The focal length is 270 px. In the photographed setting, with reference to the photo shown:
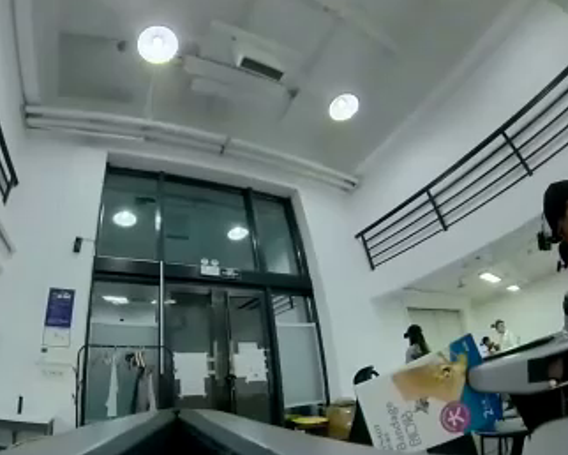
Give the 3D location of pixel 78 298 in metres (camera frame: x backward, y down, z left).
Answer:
(-2.120, 0.694, 2.072)

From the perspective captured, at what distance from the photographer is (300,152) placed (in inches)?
228.89

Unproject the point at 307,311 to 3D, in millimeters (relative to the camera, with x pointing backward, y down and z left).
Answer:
(-4359, 1321, -429)

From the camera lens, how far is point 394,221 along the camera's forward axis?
503.6 centimetres

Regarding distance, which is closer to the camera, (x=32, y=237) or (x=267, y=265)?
(x=32, y=237)

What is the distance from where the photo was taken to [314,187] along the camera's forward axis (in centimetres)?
562.1

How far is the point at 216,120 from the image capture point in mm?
4775

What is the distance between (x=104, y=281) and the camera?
263.3cm

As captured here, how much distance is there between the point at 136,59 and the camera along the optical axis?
11.278 feet

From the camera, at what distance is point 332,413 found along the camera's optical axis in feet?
10.158

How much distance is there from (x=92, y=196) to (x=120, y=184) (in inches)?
28.47

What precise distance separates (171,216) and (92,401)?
2.768m

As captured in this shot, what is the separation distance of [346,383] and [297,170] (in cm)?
365.7

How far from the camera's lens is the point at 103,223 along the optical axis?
9.910 feet

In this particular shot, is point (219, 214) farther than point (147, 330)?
Yes

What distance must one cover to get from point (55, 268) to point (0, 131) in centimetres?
167.4

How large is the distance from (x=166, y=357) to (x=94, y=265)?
143.1cm

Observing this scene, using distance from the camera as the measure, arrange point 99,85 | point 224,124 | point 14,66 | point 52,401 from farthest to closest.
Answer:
1. point 224,124
2. point 99,85
3. point 14,66
4. point 52,401

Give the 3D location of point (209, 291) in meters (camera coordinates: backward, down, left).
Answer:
(-3.413, 0.851, 0.963)

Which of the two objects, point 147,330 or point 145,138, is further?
point 145,138

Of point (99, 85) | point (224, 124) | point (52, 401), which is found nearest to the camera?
point (52, 401)

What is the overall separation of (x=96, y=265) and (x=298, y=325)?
305.5 cm

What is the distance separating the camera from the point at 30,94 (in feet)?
8.009
